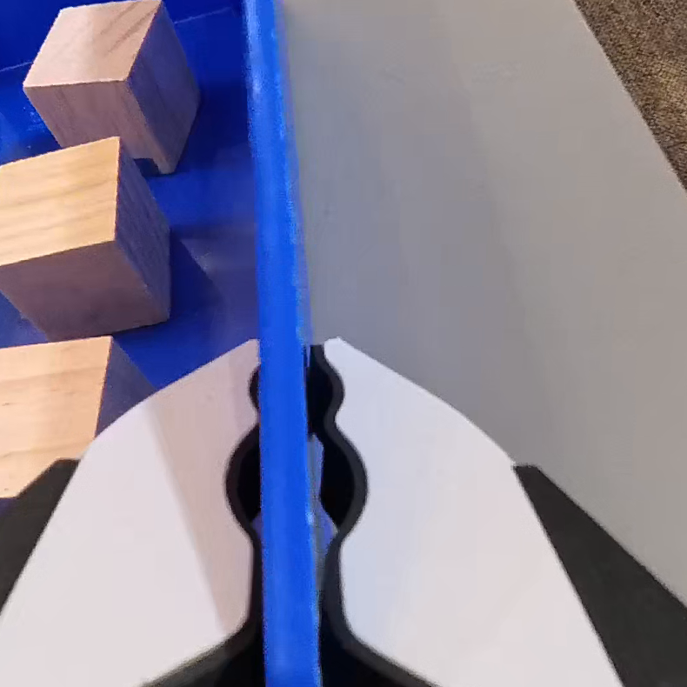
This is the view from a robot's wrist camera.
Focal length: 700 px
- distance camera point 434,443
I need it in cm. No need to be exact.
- about 10 centimeters
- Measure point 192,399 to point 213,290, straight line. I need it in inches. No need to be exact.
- about 4 inches
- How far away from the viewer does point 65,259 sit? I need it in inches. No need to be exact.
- about 7 inches
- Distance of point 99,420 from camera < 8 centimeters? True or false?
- false
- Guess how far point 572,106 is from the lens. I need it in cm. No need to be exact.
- about 23 centimeters
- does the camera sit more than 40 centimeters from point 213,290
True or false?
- false
